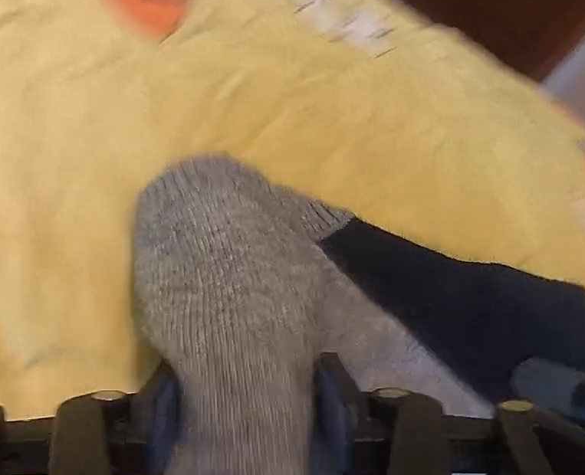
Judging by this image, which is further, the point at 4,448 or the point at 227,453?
the point at 227,453

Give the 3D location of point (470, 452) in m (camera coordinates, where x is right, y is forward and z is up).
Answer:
(0.032, 0.094, -0.038)

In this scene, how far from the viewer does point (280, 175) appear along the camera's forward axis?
0.285 m

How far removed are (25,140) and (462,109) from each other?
0.365 m

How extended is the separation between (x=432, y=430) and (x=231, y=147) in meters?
0.208

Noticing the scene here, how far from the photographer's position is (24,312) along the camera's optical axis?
16.9 cm

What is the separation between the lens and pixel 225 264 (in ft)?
0.551

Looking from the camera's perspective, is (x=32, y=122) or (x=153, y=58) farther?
(x=153, y=58)

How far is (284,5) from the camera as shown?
1.323 ft

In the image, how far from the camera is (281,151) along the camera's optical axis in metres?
0.298

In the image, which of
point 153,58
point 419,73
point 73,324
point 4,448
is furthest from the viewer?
point 419,73

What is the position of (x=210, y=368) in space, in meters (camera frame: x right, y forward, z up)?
(-0.020, 0.140, -0.033)

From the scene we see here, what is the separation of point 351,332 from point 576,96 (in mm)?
2439

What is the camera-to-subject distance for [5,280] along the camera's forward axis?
0.562 feet

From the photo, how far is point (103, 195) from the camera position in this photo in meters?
0.215

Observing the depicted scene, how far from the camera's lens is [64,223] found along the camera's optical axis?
0.197m

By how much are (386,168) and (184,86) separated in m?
0.132

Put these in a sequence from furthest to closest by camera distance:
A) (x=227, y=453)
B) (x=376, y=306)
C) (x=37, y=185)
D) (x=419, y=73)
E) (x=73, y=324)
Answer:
(x=419, y=73) > (x=376, y=306) > (x=37, y=185) > (x=73, y=324) > (x=227, y=453)

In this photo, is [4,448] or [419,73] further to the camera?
[419,73]

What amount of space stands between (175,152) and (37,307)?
10.5cm

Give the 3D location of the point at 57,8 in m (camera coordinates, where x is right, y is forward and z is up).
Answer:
(-0.119, 0.260, 0.118)

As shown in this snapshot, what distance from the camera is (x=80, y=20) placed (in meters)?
0.264

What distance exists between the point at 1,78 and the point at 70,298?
0.351ft
